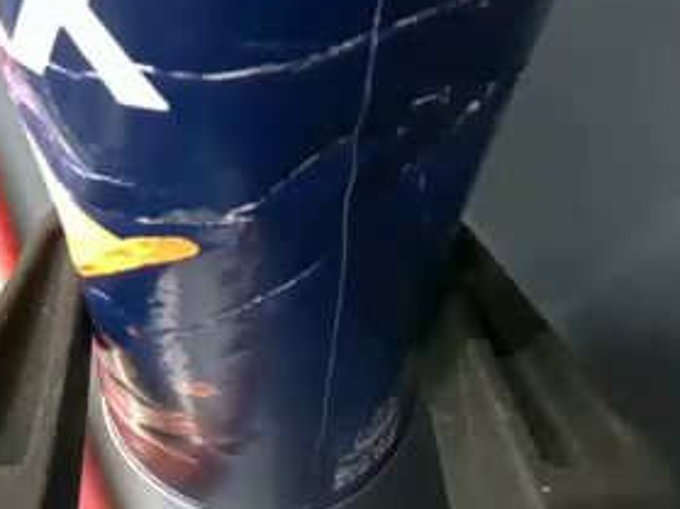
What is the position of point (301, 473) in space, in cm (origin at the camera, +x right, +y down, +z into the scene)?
(-0.7, 3.6, 13.2)

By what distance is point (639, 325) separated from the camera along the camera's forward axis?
245 mm

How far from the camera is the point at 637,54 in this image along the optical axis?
12.25 inches

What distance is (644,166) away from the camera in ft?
0.919

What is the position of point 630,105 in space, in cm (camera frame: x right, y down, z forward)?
(9.8, -5.2, 29.6)

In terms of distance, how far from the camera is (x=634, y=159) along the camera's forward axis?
0.281 meters

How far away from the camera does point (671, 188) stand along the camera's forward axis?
27.5 cm

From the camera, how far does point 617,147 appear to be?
0.285 m

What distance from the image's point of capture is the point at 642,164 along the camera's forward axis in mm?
281

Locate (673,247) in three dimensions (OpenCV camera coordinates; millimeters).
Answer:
(99, -2, 262)

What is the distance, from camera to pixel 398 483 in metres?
0.213

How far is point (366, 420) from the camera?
4.99 inches
